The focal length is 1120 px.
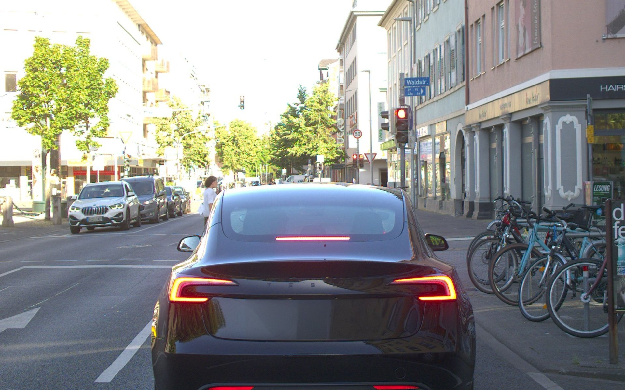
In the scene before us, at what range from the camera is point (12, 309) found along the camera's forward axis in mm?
13265

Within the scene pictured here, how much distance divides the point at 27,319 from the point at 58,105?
1326 inches

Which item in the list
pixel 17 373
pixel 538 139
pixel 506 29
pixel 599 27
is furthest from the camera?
pixel 506 29

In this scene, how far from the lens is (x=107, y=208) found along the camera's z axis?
34373mm

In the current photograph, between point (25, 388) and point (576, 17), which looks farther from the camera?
point (576, 17)

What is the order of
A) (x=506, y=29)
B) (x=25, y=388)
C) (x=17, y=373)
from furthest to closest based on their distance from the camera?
(x=506, y=29), (x=17, y=373), (x=25, y=388)

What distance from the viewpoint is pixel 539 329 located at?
10.7 m

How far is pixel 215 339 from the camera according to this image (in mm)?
5756

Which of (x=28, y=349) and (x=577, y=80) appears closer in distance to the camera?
(x=28, y=349)

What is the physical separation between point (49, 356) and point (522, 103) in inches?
948

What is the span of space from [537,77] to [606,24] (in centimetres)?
338

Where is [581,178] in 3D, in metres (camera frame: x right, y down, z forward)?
(6.56, -0.30, 27.04)

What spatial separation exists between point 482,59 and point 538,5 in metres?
9.39

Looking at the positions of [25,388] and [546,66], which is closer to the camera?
[25,388]

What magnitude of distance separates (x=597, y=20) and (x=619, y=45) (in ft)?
2.65

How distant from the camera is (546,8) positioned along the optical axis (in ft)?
94.3

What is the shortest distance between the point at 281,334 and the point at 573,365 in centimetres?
378

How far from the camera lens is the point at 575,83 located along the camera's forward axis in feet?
88.7

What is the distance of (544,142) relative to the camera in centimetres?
3009

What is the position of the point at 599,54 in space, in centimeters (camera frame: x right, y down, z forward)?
(698, -330, 2696)

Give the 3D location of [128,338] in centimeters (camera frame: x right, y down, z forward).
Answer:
(-171, 138, 1046)

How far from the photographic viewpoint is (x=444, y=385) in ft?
18.9

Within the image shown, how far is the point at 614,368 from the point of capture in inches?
338
